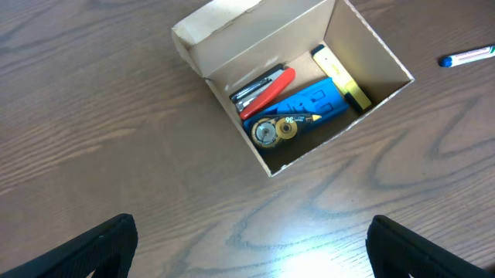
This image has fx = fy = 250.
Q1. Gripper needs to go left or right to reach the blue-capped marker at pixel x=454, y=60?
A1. right

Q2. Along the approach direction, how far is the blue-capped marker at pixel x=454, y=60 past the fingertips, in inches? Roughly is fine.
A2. 12 inches

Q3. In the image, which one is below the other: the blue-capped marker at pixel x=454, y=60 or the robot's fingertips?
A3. the robot's fingertips

